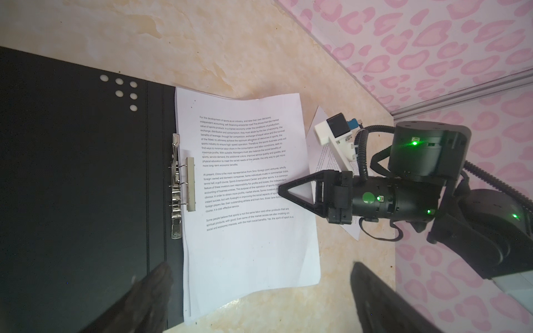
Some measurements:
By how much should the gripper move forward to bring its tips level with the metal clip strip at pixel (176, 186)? 15.8 cm from the fingertips.
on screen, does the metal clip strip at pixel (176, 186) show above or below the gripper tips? In the photo, the metal clip strip at pixel (176, 186) is above the gripper tips.
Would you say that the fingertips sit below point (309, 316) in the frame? No.
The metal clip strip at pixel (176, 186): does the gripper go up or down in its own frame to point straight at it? Shift down.
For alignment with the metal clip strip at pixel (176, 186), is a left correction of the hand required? Yes
